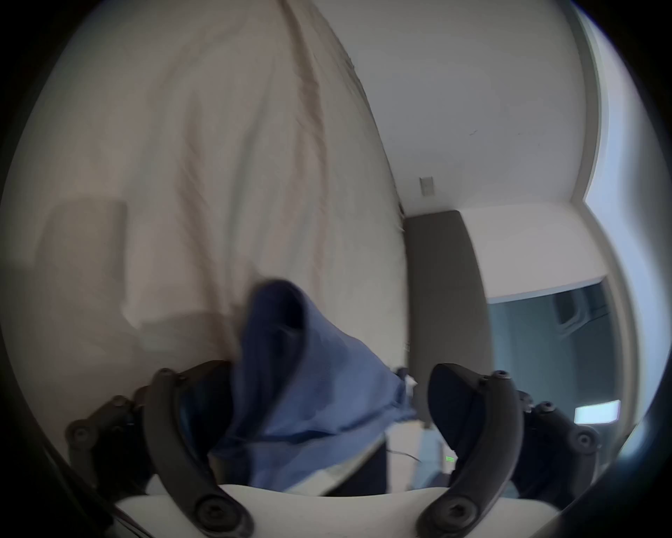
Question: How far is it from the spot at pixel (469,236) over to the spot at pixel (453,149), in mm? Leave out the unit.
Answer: 639

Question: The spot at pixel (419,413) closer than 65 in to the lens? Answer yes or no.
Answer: Yes

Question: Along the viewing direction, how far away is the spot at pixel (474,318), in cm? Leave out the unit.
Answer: 94.2

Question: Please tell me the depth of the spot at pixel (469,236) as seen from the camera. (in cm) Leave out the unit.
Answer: 124.0

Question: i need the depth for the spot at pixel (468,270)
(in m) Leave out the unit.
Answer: 1.107

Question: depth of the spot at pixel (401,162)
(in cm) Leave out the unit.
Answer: 122.6

